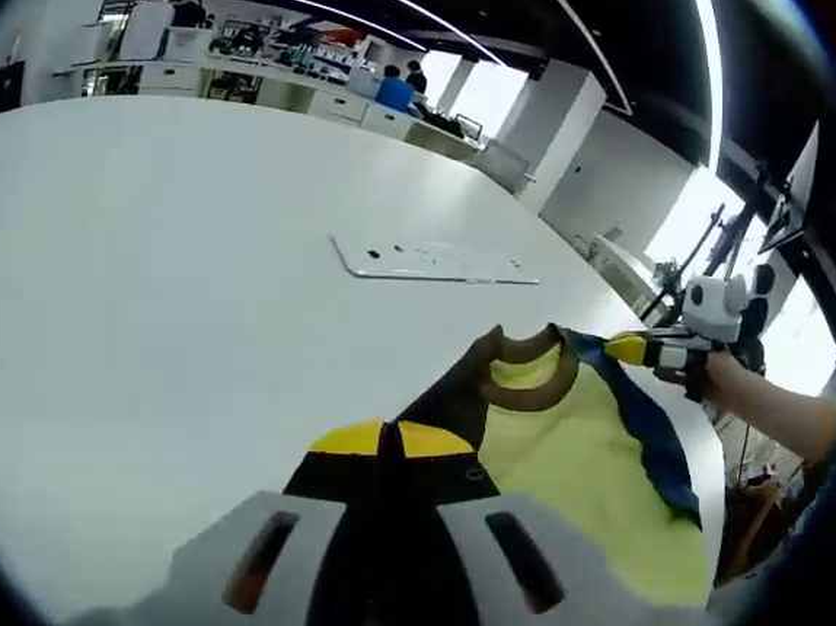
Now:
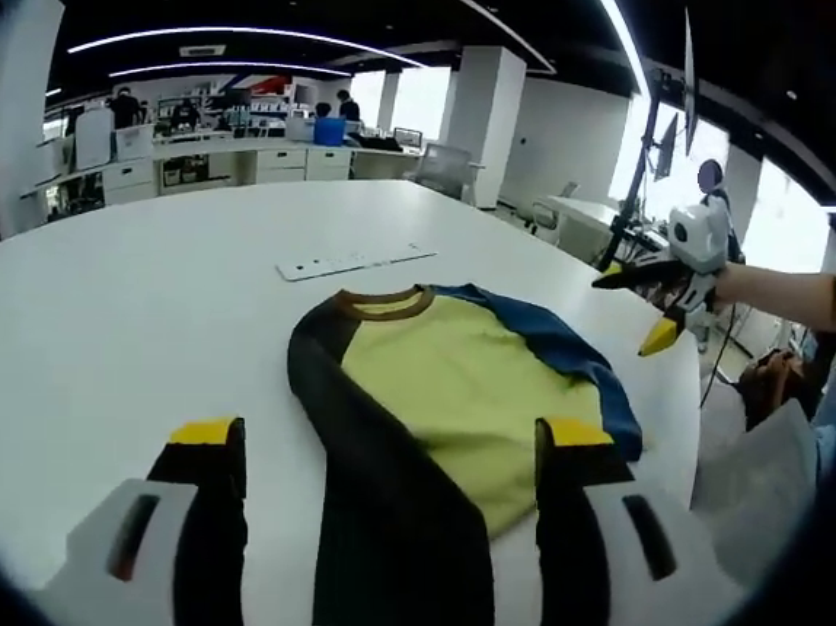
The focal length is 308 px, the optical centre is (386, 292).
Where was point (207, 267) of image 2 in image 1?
[214, 205]
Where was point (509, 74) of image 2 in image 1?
[586, 101]
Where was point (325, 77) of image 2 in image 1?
[400, 45]
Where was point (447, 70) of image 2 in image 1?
[524, 76]
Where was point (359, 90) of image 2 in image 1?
[429, 67]
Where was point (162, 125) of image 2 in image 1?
[222, 43]
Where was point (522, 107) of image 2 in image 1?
[588, 136]
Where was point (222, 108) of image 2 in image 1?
[287, 44]
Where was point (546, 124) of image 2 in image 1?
[606, 161]
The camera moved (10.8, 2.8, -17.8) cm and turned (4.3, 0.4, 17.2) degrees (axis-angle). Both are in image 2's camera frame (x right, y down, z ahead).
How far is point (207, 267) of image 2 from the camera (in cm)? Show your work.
Match in image 1: (214, 205)
Lens distortion: too large to triangulate
Estimated depth ~ 40.8 cm
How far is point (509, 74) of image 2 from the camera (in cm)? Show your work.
Match in image 1: (586, 101)
Lens distortion: too large to triangulate
Estimated depth ~ 344.5 cm
